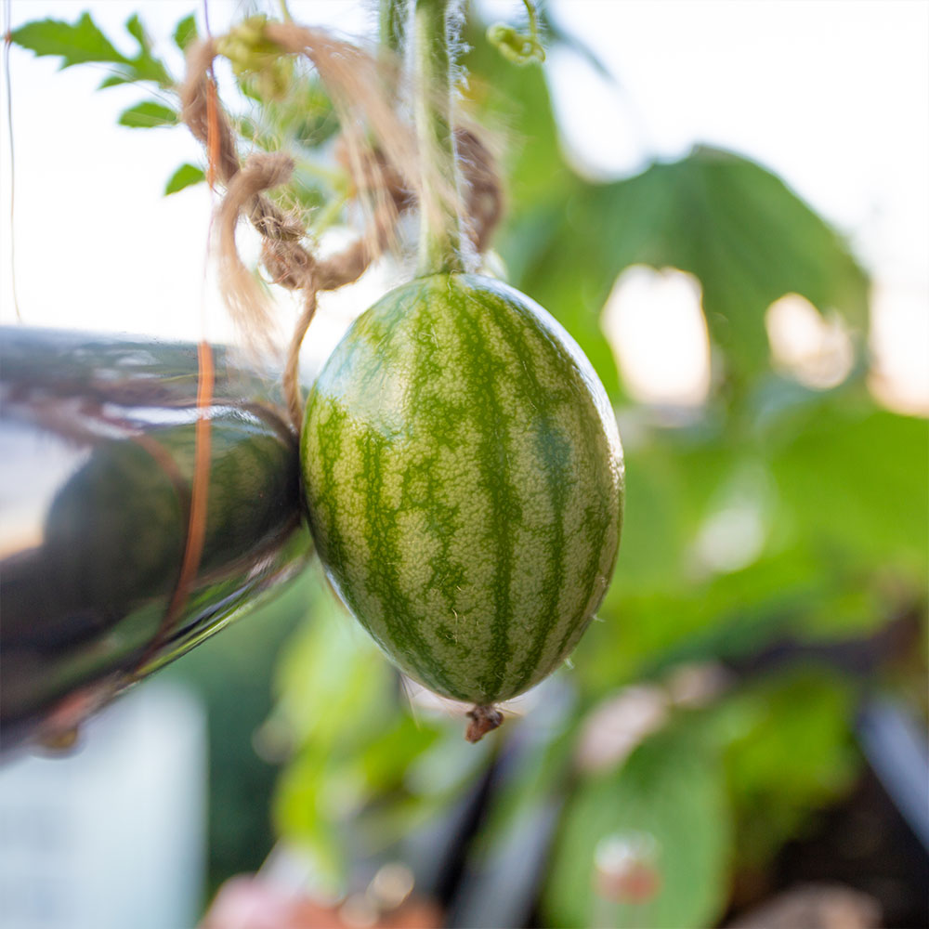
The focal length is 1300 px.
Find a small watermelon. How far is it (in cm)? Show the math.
Location: (464, 486)
Edge pixels: (438, 274), (498, 724)
Size in the image = √((498 - 438)² + (724 - 274)²) = 454 px
Actual size ≈ 5.8 cm
Distance = focal length × actual size / size in the image = 1300 × 5.8 / 454 = 16.6 cm
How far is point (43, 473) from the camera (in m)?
0.13
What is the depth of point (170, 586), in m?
0.14
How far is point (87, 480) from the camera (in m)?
0.13
